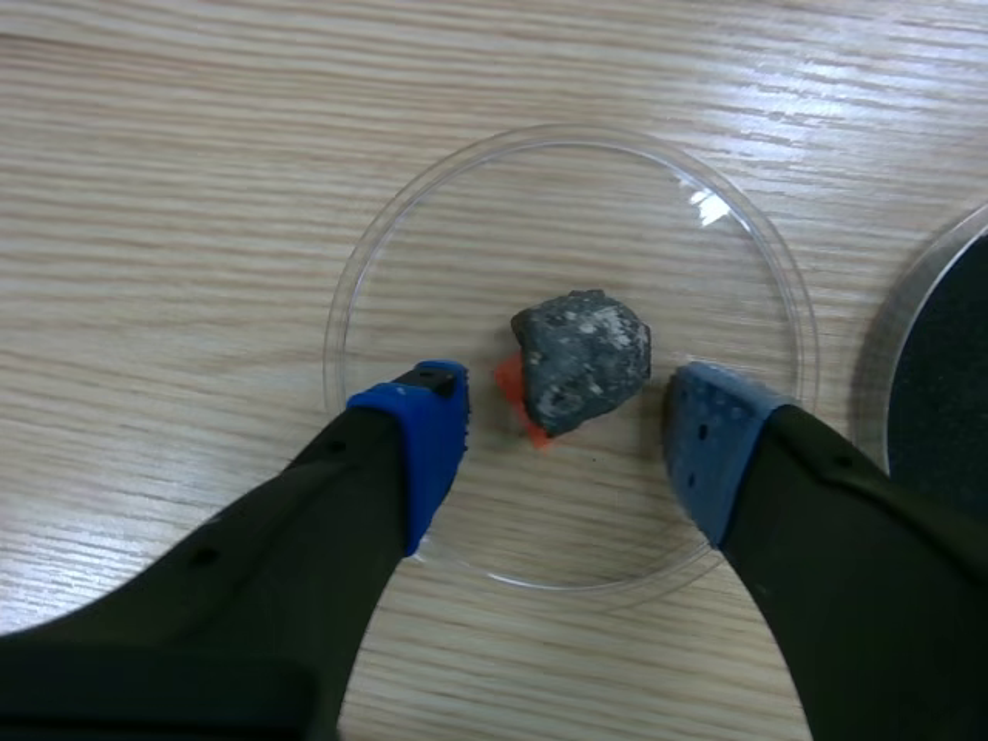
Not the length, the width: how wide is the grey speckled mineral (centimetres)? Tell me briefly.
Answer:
To fit around the grey speckled mineral, the fingers should spread 2.1 centimeters.
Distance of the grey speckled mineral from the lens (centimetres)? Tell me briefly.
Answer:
The camera is separated from the grey speckled mineral by 10.1 centimeters.
